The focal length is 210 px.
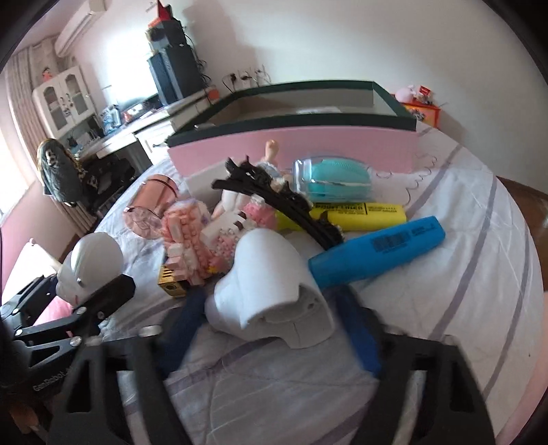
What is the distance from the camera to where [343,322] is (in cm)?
9.5

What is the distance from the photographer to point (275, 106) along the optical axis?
366mm

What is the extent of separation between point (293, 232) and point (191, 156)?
0.540 ft

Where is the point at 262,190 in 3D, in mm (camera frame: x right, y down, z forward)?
(-5, -27, 128)

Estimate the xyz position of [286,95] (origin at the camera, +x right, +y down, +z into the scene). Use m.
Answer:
(0.031, -0.270, 0.345)

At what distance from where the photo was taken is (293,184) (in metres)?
0.15

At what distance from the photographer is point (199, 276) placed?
0.12 meters

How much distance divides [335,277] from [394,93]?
1433mm

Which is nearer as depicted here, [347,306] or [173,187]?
[347,306]

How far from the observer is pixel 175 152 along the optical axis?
0.23 meters

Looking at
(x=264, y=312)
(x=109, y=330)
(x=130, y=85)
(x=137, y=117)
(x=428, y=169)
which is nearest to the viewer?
(x=264, y=312)

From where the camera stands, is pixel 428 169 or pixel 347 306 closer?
pixel 347 306

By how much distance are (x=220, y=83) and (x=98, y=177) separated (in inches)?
48.72

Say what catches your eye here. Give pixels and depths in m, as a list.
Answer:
- matte white plug adapter (271, 284): 0.076 m

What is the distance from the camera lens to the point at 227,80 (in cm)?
112.2

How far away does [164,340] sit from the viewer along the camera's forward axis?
0.07 metres

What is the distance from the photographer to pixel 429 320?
0.09 meters

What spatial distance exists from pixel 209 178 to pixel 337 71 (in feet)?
4.28
